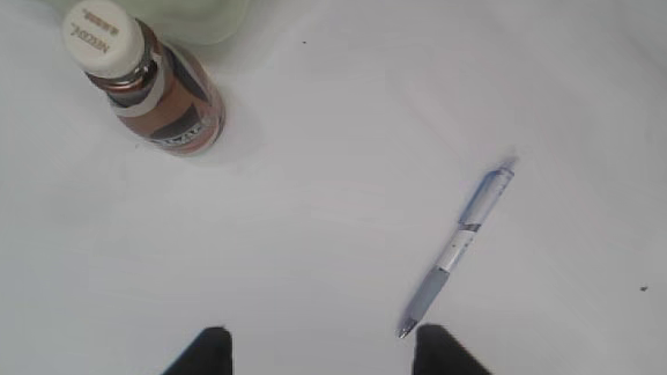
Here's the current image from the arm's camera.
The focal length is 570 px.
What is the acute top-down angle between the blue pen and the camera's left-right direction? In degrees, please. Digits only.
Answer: 58
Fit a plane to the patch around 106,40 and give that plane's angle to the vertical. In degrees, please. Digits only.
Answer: 82
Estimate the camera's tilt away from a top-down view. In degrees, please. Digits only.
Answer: 6
